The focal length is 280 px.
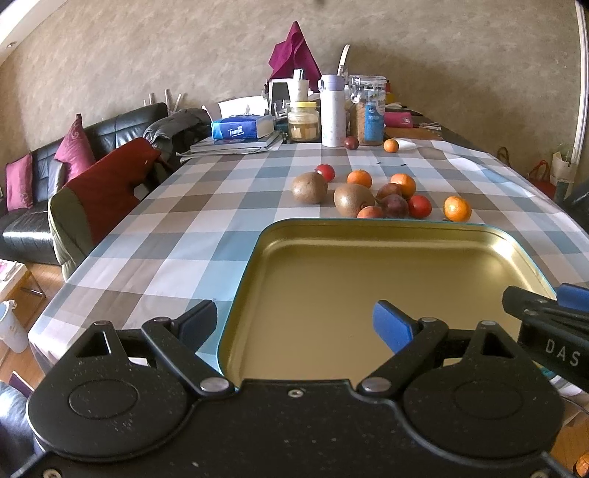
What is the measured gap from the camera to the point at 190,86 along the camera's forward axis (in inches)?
64.91

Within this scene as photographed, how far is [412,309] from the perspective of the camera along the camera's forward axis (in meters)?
0.24

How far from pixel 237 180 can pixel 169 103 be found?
1.71m

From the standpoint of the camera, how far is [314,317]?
9.49 inches

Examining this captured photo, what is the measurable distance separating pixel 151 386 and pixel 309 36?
1924 mm

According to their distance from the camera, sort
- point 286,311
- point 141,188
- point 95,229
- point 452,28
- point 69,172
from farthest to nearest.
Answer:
point 69,172 > point 452,28 > point 141,188 > point 95,229 > point 286,311

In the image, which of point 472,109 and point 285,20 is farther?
point 472,109

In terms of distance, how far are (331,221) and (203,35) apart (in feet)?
6.27

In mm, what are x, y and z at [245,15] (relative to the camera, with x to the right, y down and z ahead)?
(-340, -1489, 1348)

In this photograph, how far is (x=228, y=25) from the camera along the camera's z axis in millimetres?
1390

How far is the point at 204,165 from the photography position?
2.133 feet

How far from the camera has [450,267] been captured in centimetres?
28.0

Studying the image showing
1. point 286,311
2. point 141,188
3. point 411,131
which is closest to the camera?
point 286,311

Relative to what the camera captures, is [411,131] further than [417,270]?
Yes

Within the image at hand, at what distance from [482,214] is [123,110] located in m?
2.43

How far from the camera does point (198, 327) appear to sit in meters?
0.11

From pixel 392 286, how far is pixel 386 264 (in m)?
0.04

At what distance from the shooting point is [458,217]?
0.34 metres

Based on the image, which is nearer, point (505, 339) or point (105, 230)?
point (505, 339)

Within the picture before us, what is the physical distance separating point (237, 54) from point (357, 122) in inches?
54.41

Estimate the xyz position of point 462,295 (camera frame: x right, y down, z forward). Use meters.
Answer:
(0.173, 0.058, 0.245)

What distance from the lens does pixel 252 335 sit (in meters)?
0.23

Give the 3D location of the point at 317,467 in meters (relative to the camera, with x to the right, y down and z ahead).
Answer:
(0.004, 0.041, 0.036)
